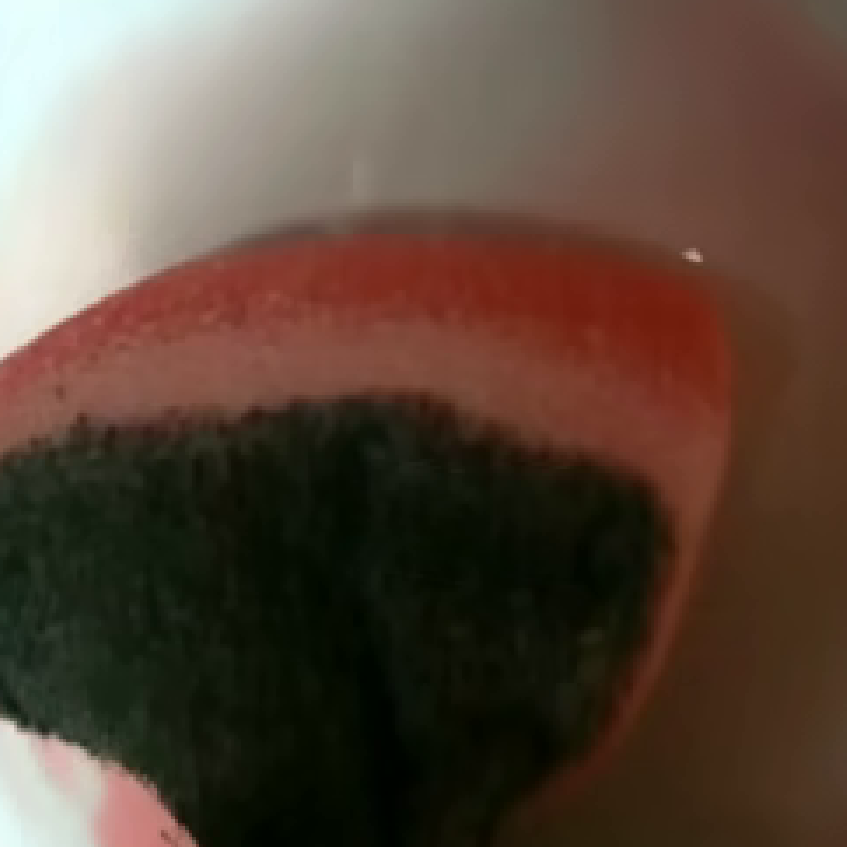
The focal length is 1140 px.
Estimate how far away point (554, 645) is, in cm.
6.9
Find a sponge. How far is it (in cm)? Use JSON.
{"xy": [278, 537], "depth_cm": 6.8}
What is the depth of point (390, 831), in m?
0.066
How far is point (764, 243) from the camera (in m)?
0.080
